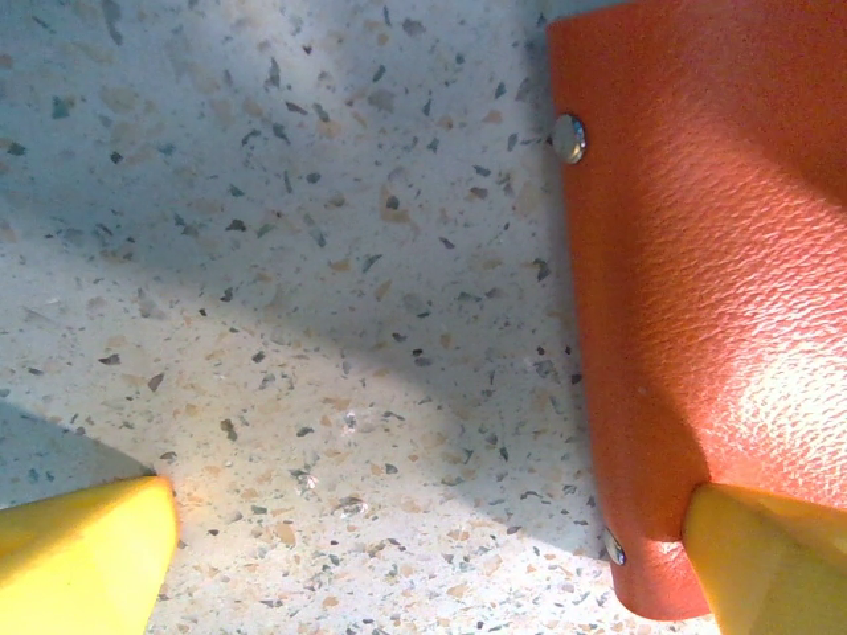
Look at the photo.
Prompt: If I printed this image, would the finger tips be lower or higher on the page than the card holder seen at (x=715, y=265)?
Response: lower

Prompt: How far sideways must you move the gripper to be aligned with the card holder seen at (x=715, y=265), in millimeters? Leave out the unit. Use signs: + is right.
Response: 39

